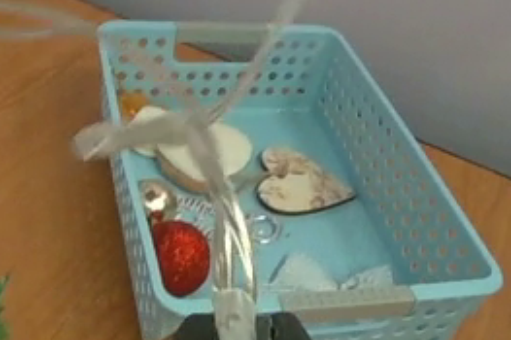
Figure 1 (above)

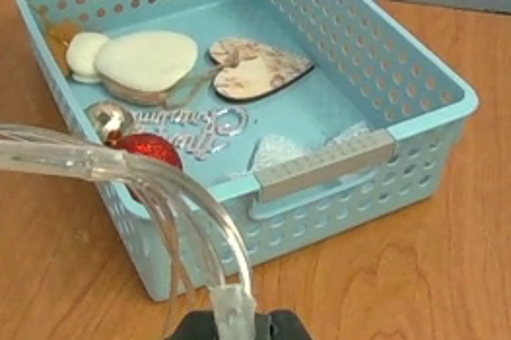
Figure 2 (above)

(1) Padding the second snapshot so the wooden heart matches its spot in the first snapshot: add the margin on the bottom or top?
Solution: Top.
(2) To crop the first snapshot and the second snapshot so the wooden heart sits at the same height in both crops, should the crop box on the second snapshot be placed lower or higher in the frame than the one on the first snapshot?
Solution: Higher.
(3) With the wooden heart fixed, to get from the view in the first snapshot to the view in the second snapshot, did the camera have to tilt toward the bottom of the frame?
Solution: Yes.
